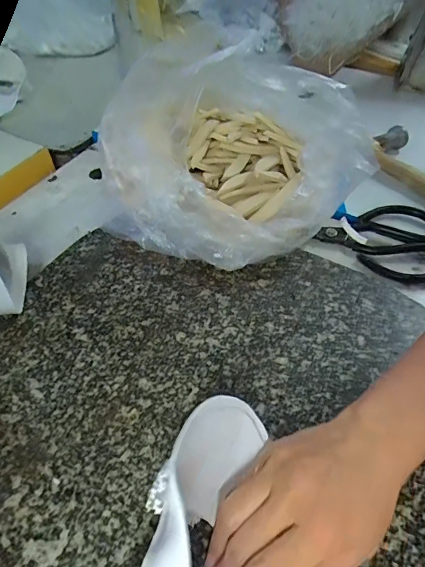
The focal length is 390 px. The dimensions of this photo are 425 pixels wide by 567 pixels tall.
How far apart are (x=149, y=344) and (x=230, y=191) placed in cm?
16.0

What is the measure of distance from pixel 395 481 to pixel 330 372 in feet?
0.331

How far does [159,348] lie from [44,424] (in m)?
0.098

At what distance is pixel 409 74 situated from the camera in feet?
2.032

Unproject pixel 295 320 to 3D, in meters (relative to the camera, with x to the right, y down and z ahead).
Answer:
(0.071, 0.032, 0.335)

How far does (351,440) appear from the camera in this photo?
0.221 meters

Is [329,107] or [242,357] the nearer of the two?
[242,357]

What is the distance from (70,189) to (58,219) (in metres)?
0.052

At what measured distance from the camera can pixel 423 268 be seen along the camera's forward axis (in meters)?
0.399

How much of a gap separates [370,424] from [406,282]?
19.9 centimetres

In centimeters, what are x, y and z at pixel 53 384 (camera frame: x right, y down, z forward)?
(-12.1, 7.7, 29.7)

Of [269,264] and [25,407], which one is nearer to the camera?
[25,407]

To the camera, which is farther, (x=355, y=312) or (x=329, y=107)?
(x=329, y=107)

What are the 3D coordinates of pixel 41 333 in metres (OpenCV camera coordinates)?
(-0.144, 0.041, 0.325)

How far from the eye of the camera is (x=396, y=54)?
627 millimetres

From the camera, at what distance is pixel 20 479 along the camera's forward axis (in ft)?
0.832

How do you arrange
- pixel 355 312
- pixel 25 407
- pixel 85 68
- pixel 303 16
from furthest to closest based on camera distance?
pixel 85 68 > pixel 303 16 > pixel 355 312 > pixel 25 407

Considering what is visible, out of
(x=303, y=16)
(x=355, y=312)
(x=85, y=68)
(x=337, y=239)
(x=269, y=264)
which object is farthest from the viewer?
(x=85, y=68)

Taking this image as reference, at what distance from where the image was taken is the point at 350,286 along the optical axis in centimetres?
35.7

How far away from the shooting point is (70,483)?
0.828ft

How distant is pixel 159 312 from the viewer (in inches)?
13.36

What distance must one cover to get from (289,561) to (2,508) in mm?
178

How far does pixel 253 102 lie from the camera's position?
401 mm
